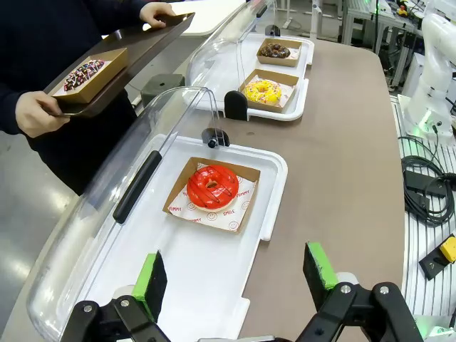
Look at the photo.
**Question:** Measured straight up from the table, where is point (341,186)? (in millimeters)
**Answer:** Around 0mm.

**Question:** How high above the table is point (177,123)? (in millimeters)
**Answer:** Around 183mm.

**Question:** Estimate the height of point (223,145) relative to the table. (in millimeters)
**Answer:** Around 41mm.

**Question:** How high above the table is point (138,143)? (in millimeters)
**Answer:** Around 172mm.

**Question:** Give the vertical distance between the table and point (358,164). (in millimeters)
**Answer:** Around 0mm.

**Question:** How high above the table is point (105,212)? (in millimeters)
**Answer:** Around 178mm.

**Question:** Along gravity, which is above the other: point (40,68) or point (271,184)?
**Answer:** Point (40,68).

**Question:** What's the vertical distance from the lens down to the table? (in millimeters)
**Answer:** Around 411mm.

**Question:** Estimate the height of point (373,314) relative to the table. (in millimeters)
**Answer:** Around 306mm.

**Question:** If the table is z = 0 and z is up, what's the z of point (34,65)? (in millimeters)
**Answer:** Around 264mm.

